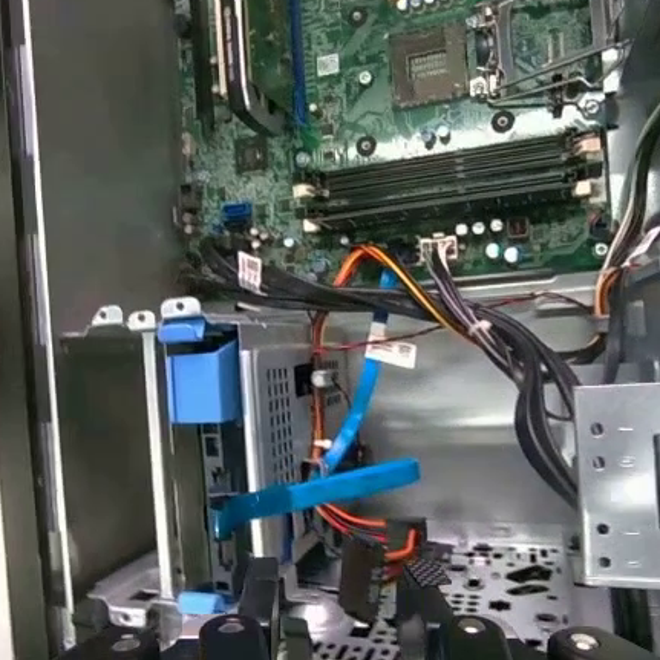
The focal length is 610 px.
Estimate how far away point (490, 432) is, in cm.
34.8
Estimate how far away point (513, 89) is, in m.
0.320
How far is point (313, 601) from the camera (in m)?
0.263
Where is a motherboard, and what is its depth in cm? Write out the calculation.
Location: (415, 115)
Edges: (182, 129), (604, 129)
Apparent size = 604 − 182 = 422 px
Real size ≈ 24.6 cm
Depth = focal length × real size ÷ apparent size = 610 × 24.6 ÷ 422 = 35.6 cm
